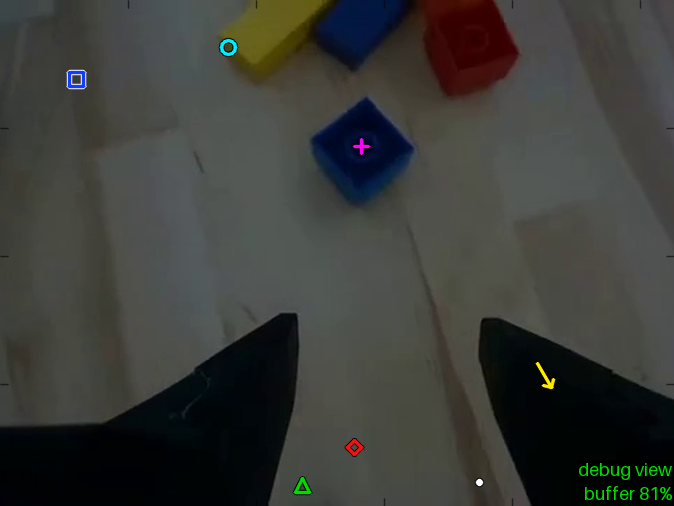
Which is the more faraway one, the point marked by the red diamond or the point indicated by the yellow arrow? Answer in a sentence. My answer is the point marked by the red diamond.
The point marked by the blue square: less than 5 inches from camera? Nope.
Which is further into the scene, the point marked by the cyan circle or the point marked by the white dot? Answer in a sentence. It's the point marked by the cyan circle.
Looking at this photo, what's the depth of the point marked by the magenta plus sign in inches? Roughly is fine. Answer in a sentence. I'd say 8 inches.
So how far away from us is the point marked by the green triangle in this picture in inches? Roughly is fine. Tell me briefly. Roughly 7 inches.
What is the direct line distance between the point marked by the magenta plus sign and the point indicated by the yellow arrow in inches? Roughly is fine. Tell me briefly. Approximately 6 inches.
